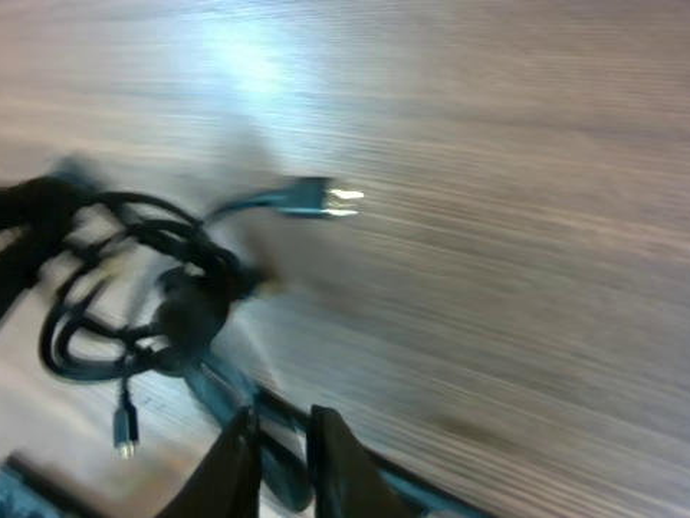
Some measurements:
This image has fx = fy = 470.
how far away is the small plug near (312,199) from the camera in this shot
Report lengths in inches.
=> I'd estimate 11.4 in.
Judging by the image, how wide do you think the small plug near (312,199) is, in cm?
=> 2.5 cm, roughly.
